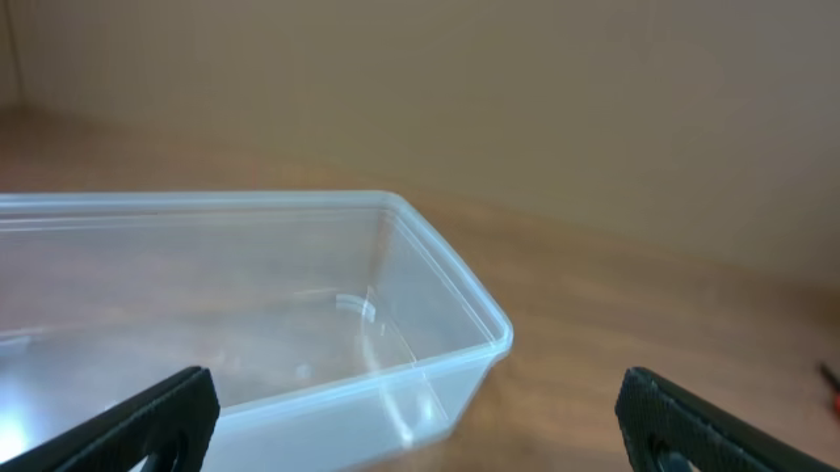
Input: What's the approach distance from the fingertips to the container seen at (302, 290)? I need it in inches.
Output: About 10.2 in along the axis.
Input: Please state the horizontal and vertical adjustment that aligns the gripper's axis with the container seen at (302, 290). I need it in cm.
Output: It's 10.9 cm to the left and 14.3 cm down.
